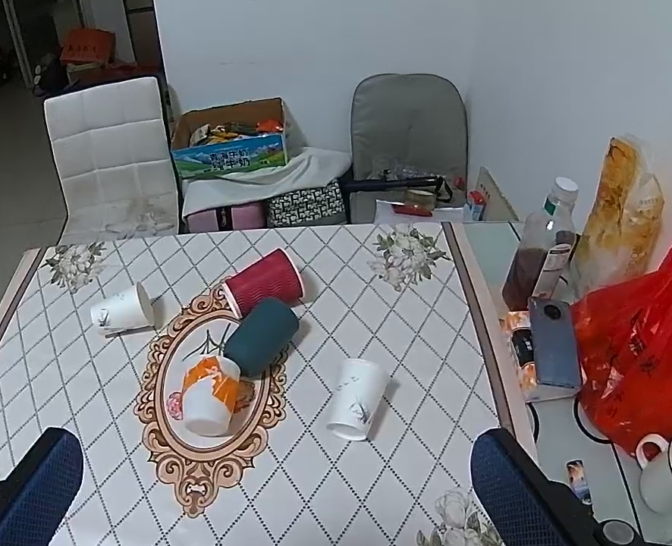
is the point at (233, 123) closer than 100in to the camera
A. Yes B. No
A. Yes
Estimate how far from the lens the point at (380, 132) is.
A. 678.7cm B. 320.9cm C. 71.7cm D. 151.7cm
D. 151.7cm
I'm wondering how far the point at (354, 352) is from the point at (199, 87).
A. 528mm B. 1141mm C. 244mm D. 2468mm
B. 1141mm
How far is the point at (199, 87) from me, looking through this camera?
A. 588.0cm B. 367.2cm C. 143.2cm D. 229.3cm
C. 143.2cm
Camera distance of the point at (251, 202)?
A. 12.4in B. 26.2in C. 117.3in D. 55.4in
D. 55.4in
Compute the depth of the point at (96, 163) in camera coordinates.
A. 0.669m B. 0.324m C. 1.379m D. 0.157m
C. 1.379m
